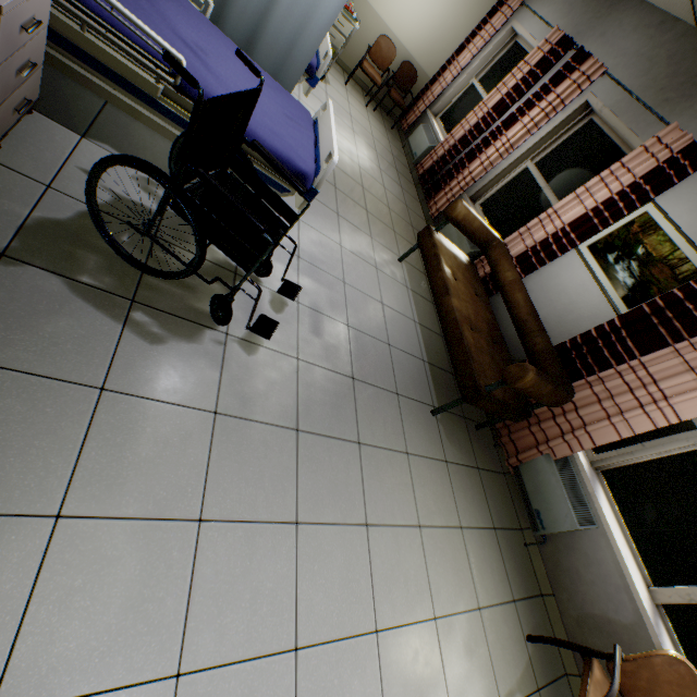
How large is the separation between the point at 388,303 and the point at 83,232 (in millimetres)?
2513

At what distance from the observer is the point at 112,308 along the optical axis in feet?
5.54

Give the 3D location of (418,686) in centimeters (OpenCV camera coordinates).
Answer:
(37, 178, 183)

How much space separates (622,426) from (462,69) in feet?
21.0

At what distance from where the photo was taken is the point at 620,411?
2861 mm

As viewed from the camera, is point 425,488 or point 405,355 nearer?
point 425,488

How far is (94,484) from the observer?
1.33m

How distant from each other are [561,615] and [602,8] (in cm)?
683

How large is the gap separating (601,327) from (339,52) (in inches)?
206

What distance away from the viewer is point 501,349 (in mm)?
3564

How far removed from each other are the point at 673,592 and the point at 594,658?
2.76ft

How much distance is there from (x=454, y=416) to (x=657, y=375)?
5.28 feet

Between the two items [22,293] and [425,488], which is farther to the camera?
[425,488]

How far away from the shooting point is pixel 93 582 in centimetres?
121

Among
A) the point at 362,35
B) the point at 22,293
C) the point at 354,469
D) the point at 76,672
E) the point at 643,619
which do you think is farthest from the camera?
the point at 362,35

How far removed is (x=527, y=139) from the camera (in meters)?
4.66

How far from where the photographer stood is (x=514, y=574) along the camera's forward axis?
285 cm

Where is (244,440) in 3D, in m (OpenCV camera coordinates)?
(-0.54, 0.48, 1.83)

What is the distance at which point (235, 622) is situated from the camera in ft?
4.69

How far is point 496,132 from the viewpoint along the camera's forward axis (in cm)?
496

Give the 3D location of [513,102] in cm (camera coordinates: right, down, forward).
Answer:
(232, -346, 491)

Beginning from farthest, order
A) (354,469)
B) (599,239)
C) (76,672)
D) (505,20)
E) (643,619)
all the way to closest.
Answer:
(505,20) > (599,239) > (643,619) > (354,469) > (76,672)

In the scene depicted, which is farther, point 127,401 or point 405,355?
point 405,355
